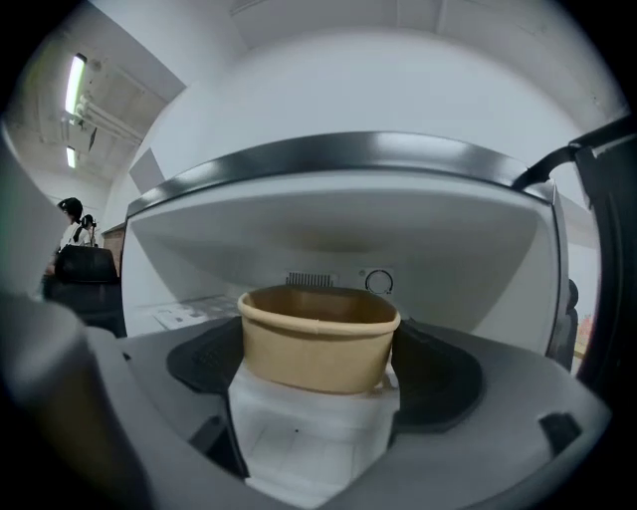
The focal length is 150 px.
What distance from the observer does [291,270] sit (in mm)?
271

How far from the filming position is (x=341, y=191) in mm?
69

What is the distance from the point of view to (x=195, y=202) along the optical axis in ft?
0.284

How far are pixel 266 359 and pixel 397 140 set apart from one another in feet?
0.411

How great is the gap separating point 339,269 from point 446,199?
20.1cm

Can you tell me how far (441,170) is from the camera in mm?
54

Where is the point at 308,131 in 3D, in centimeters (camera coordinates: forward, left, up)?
(38.2, 3.3, 36.1)

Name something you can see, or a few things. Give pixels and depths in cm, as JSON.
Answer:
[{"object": "tan paper container", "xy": [318, 340], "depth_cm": 6.1}]

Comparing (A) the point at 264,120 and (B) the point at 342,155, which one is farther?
(A) the point at 264,120

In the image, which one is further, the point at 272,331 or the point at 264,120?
the point at 264,120

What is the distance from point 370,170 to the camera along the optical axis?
62mm

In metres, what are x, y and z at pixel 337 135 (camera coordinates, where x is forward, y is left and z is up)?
(0.064, -0.009, 0.058)

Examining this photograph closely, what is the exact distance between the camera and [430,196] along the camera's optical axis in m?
0.062

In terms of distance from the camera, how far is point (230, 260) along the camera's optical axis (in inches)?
11.33

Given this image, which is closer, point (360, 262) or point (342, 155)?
point (342, 155)

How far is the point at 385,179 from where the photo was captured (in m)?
0.062

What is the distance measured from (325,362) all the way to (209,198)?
0.117 metres

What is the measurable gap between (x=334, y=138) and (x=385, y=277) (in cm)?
22.2
